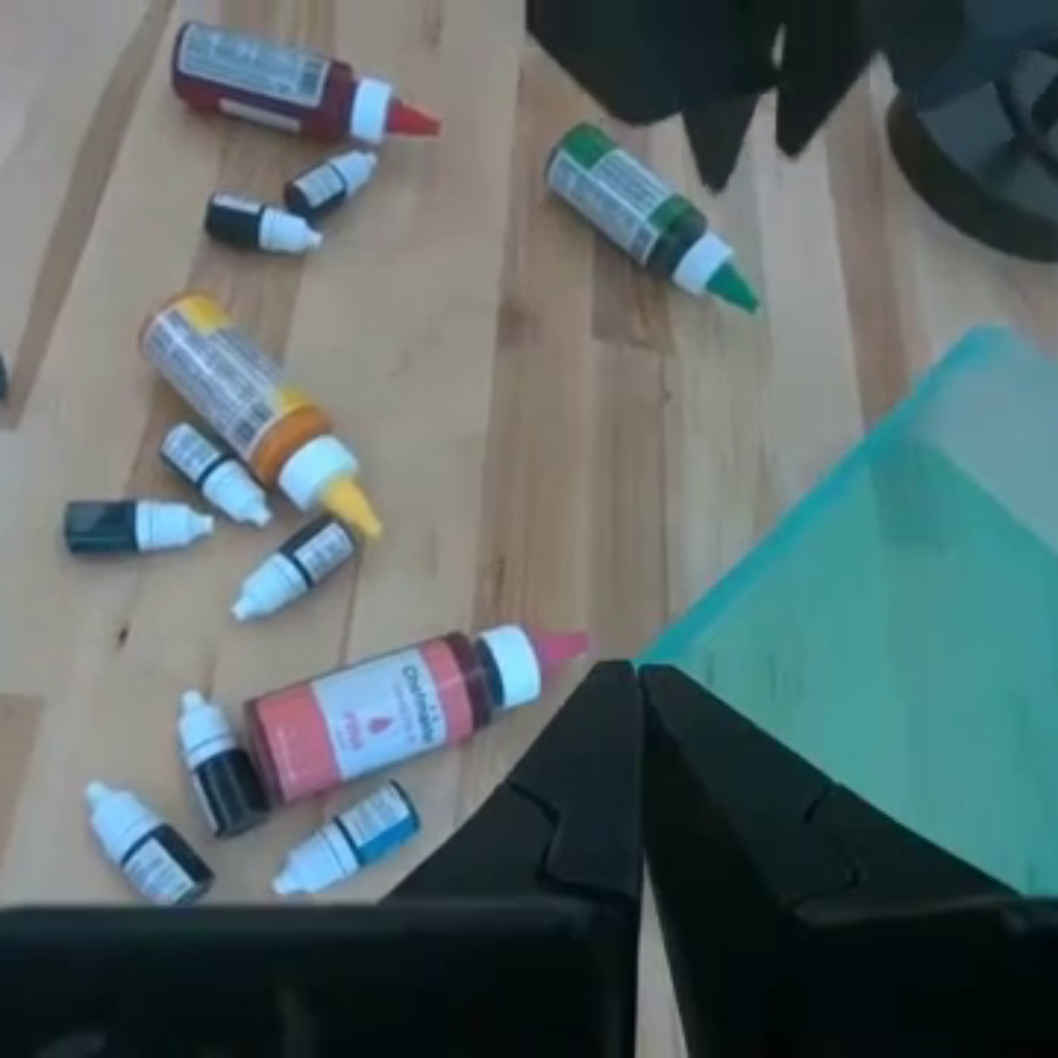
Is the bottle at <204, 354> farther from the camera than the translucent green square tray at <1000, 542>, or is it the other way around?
The translucent green square tray is further.
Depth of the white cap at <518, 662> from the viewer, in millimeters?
Maybe 327 millimeters.
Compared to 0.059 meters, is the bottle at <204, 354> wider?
no
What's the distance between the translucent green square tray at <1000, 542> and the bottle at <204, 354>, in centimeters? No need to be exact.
Roughly 35 centimeters in a straight line.
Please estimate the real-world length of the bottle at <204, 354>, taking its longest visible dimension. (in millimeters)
I'd guess 117 millimeters.
